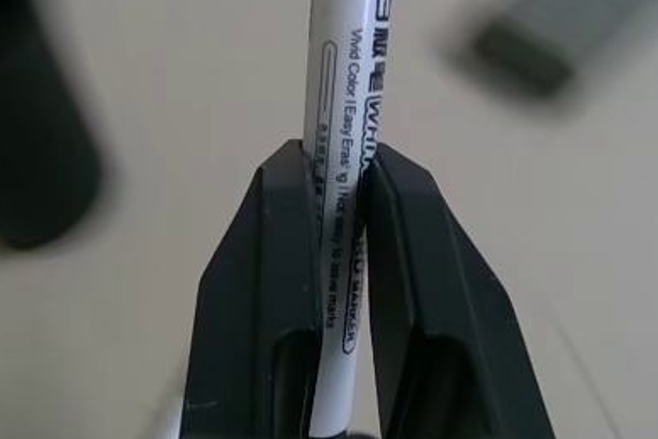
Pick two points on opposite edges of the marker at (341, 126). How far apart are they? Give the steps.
Physical size ≈ 1.3 cm
Edge pixels: (305, 124), (379, 129)
Size in pixels = √((379 - 305)² + (129 - 124)²) = 74 px
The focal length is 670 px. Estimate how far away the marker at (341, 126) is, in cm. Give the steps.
Depth = focal length × physical size / size in pixels = 670 × 1.3 / 74 = 11.8 cm
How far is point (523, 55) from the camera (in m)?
0.332
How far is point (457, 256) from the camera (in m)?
0.094
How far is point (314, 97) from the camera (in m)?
0.118
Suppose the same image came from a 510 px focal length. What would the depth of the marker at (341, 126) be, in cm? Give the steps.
Depth = focal length × physical size / size in pixels = 510 × 1.3 / 74 = 9.0 cm
